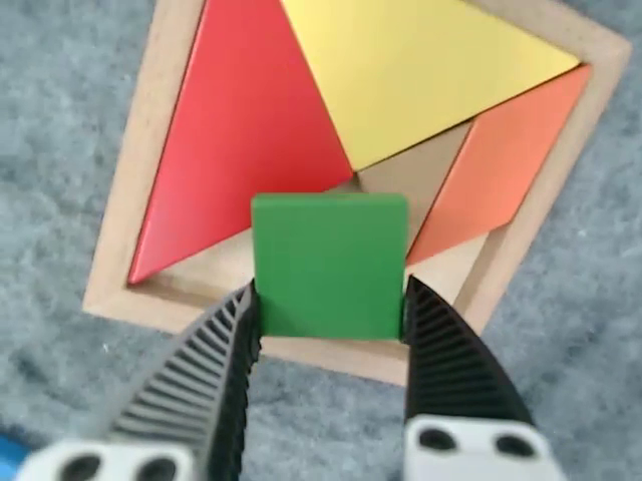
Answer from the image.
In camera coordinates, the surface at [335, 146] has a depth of 13 cm.
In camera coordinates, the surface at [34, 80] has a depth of 12 cm.
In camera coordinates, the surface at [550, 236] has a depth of 16 cm.
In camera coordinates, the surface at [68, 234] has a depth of 13 cm.
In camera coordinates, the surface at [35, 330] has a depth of 14 cm.
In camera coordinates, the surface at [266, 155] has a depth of 13 cm.
